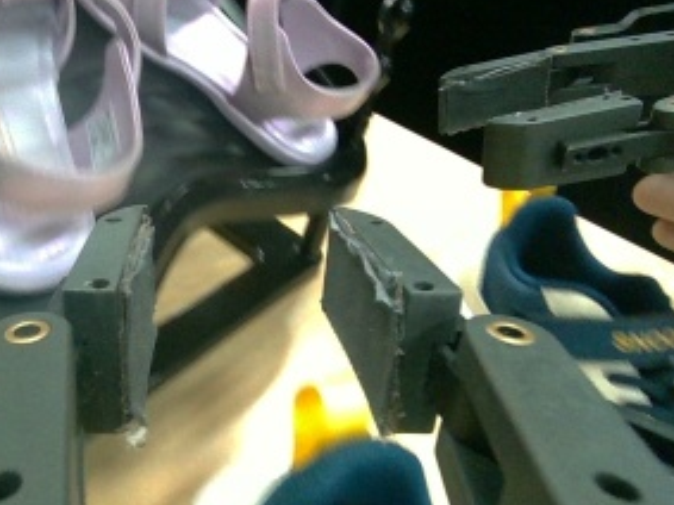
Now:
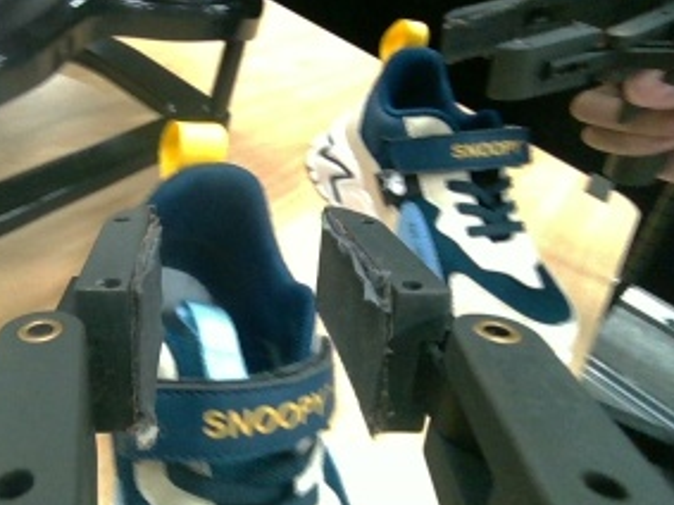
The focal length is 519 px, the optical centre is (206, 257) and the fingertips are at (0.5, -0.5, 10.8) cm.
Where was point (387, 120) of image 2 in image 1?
[519, 287]
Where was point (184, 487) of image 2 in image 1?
out of view
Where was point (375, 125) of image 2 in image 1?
[503, 290]
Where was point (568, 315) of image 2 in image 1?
out of view
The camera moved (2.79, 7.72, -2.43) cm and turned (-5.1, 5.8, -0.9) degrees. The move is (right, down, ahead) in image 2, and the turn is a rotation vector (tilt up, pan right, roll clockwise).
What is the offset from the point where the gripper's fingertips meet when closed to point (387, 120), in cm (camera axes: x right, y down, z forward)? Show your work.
Match in image 1: (519, 287)
Lens distortion: small
Without the rotation = (519, 287) rotated by (5.1, -5.8, 0.9) degrees = (451, 245)
Parallax in y = 245 - 120 = 125 px
Pixels from centre = 245 - 257 = -12 px
Depth = (focal length * move down - pixels from centre * move ahead) / parallax = (519 * 7.72 - (-12) * (-2.43)) / 125 = (4006.68 - 29.16) / 125 = 3977.52 / 125 = 31.8 cm
Right of the camera = (x - centre x) * depth / focal length = (387 - 206) * 31.8 / 519 = 11.1 cm
Down from the camera = (y - centre y) * depth / focal length = (120 - 257) * 31.8 / 519 = -8.4 cm
Offset = (right, down, depth) - fingertips = (11.1, -8.4, 31.8) - (0.5, -0.5, 10.8) = (10.6, -7.9, 21.0) cm
Is that point where the fingertips would close? no
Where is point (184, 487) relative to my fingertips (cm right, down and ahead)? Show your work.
Match in image 1: out of view, so can't triangulate
Estimated depth: about 14.4 cm
Right of the camera = (x - centre x) * depth / focal length = (184 - 206) * 14.4 / 519 = -0.6 cm
Down from the camera = (y - centre y) * depth / focal length = (487 - 257) * 14.4 / 519 = 6.4 cm
Offset = (right, down, depth) - fingertips = (-0.6, 6.4, 14.4) - (0.5, -0.5, 10.8) = (-1.1, 6.9, 3.6) cm
Is that point where the fingertips would close? no
